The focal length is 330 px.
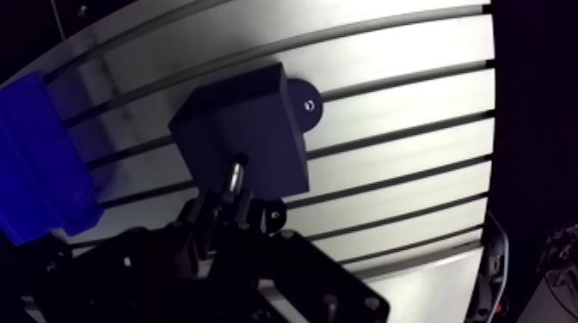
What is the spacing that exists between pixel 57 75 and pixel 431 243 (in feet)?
1.451

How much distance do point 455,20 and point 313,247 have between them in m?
0.222

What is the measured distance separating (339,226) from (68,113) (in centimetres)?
29.7

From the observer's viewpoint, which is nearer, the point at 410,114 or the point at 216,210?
the point at 216,210

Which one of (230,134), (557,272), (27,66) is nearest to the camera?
(230,134)

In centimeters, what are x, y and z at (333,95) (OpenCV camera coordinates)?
(3.9, -6.2, 26.7)

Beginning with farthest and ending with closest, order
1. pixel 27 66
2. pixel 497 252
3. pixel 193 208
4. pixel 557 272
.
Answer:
pixel 557 272, pixel 497 252, pixel 27 66, pixel 193 208

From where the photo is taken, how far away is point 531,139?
4.321 ft

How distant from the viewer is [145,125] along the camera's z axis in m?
0.274

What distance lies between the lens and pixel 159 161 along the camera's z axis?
0.294 meters

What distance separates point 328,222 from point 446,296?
23.3 cm

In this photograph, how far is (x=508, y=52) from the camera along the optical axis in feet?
3.572

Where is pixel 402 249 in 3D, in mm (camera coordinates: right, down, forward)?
(137, 93, 365)

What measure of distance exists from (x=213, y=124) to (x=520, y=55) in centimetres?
146.1

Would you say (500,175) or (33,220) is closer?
(33,220)

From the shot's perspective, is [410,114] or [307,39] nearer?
[307,39]

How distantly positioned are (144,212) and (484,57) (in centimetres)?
37.0

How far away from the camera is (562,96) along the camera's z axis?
1.185m

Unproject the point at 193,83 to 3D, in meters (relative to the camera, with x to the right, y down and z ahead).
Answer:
(-0.074, -0.071, 0.255)

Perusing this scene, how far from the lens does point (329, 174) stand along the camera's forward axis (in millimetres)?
304

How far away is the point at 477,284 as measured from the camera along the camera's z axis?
1.333ft

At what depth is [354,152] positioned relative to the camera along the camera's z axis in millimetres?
291

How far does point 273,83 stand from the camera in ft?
0.670
